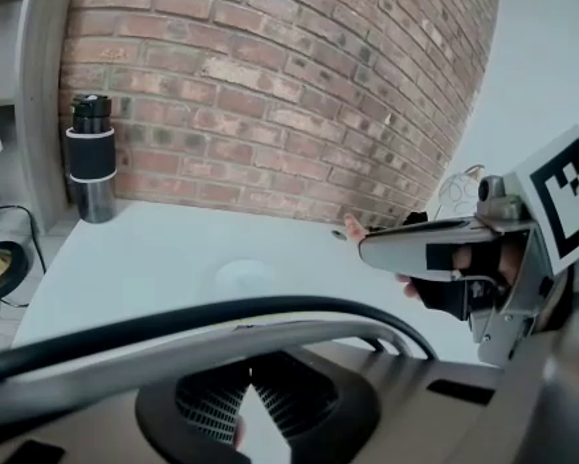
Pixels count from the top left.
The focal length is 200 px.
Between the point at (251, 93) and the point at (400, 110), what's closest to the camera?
point at (251, 93)

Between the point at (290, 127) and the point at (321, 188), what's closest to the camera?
point at (290, 127)

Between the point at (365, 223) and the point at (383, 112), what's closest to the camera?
point at (383, 112)

